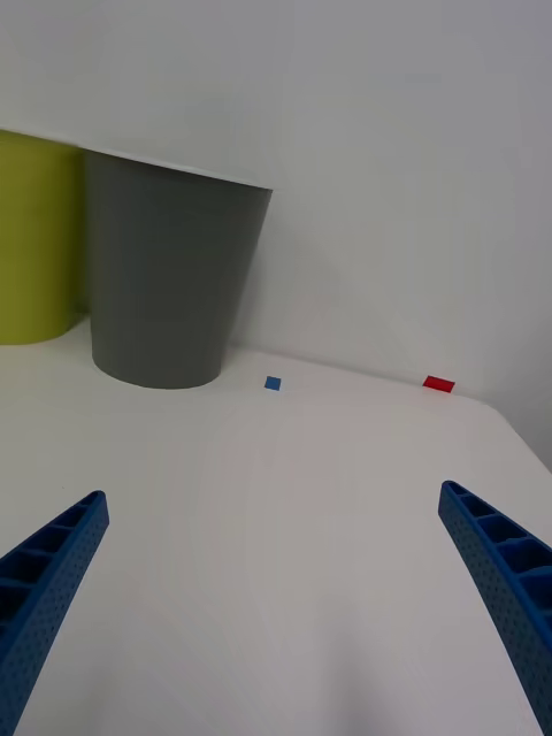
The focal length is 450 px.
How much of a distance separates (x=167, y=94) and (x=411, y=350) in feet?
1.546

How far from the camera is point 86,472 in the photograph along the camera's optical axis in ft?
1.146

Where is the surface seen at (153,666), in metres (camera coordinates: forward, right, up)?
(0.226, -0.059, -0.149)

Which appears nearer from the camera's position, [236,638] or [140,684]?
[140,684]

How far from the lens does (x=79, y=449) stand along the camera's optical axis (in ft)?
1.224

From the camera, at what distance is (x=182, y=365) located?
497 millimetres

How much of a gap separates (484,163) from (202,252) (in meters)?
0.381

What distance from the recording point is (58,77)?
1.801ft

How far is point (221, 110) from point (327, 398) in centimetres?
38.0

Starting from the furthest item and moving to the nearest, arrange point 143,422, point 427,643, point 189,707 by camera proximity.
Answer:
point 143,422 > point 427,643 > point 189,707

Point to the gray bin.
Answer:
[167, 277]

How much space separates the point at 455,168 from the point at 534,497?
1.311 ft

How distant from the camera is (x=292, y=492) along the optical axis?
0.381m

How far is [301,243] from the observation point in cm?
61.5

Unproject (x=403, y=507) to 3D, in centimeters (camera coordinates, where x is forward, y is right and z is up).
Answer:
(39.6, 11.6, -12.0)

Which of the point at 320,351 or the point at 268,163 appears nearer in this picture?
the point at 268,163

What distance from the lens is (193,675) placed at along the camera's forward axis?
226mm

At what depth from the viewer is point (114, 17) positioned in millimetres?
520
